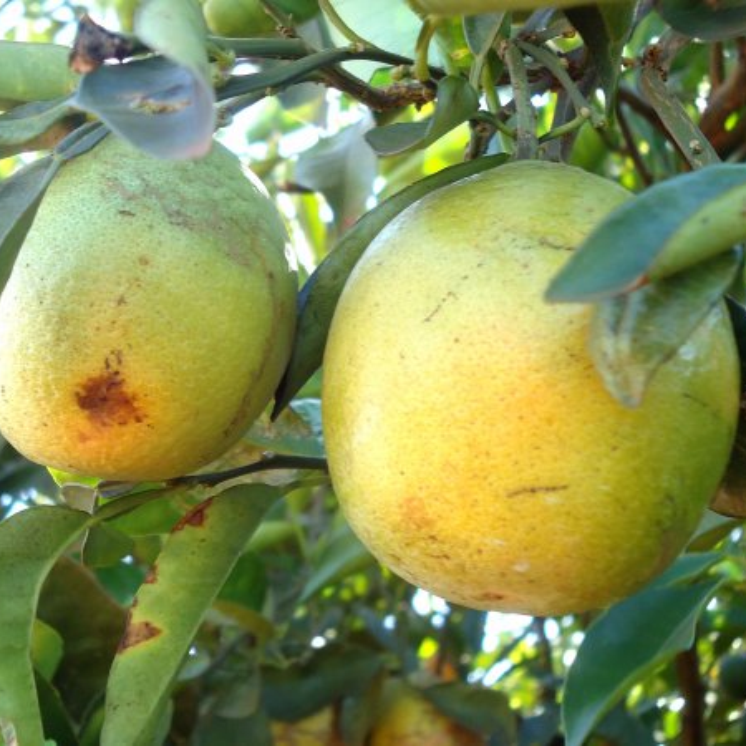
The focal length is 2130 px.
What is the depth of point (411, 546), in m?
0.392
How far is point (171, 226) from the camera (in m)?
0.423
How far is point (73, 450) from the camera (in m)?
0.429
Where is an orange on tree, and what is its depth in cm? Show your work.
Position in the image: (513, 406)
Opposite edges: (413, 204), (609, 602)
Size in pixels = √((609 − 413)² + (602 − 204)²) = 444 px
True size ≈ 8.0 cm
Depth = focal length × true size / size in pixels = 2130 × 8.0 / 444 = 38.4 cm
